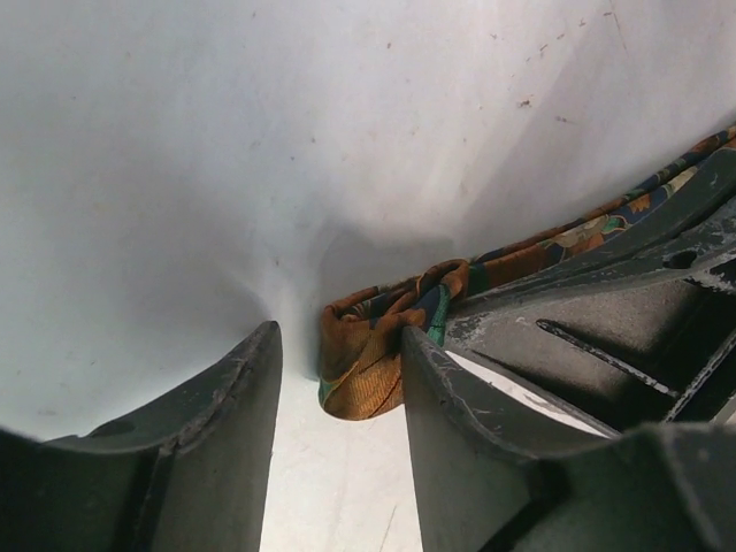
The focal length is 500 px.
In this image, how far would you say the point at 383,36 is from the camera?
0.473 ft

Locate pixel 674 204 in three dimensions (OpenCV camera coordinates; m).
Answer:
(0.110, -0.026, 0.182)

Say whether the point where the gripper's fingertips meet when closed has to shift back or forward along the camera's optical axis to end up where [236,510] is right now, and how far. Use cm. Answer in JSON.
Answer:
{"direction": "back", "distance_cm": 5.3}

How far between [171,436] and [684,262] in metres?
0.15

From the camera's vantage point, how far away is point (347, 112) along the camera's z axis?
0.14 m

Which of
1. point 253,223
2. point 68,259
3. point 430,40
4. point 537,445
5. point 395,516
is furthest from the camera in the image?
point 395,516

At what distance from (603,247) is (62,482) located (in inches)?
7.21

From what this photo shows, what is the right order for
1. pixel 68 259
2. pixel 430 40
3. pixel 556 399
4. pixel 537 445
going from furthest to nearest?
pixel 556 399 → pixel 430 40 → pixel 68 259 → pixel 537 445

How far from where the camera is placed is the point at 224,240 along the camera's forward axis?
0.13m

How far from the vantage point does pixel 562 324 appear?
0.17 meters

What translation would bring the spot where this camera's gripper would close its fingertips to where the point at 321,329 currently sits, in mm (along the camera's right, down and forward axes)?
(-5, -1, 12)

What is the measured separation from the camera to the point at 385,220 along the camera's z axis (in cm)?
16.8

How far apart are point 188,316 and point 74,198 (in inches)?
1.65

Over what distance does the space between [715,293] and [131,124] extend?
0.17 metres

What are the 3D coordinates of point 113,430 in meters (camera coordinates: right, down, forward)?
(-0.038, 0.023, 0.070)

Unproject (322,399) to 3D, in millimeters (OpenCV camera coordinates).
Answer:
(-15, 39, 157)

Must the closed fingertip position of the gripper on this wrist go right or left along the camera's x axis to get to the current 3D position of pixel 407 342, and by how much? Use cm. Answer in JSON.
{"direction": "right", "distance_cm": 2.1}

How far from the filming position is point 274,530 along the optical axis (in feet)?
0.60

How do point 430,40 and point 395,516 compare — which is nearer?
point 430,40

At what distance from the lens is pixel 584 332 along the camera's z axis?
6.73 inches

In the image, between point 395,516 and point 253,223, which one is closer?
point 253,223

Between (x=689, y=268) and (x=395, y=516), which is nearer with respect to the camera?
(x=689, y=268)

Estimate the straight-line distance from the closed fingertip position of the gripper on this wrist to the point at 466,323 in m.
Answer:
0.05

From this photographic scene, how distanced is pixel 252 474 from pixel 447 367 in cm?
5.1

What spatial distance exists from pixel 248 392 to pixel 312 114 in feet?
0.25

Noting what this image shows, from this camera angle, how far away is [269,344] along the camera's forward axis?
13.5 centimetres

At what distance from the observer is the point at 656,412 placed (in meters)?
0.17
